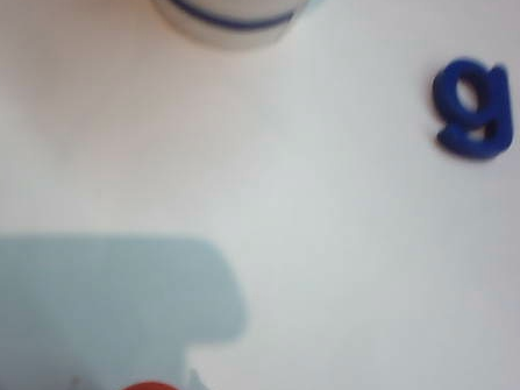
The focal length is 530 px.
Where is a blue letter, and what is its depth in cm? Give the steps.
Pixel: (475, 105)
Endpoints: (438, 113), (511, 105)
Apparent size = √((511 − 438)² + (113 − 105)²) = 73 px
True size ≈ 2.2 cm
Depth = focal length × true size ÷ apparent size = 530 × 2.2 ÷ 73 = 16.0 cm
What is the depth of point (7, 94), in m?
0.146
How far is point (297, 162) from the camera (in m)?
0.153
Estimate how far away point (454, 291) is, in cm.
14.7
